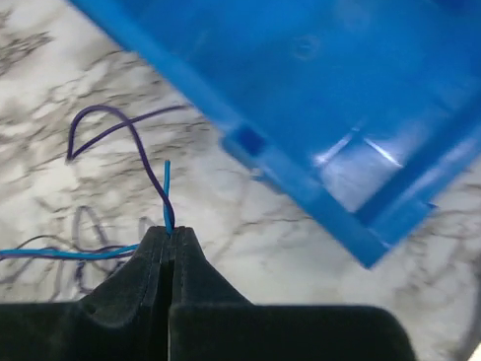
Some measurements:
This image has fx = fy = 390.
### Laying a cloth over one half of the frame, left or right, which half leaves the part of the blue bin at <342, 66> uncovered?
(1) left
(2) right
1

### If the camera were level and pointing due north, would the blue bin at <342, 66> be toward the west or east?
(1) west
(2) east
2

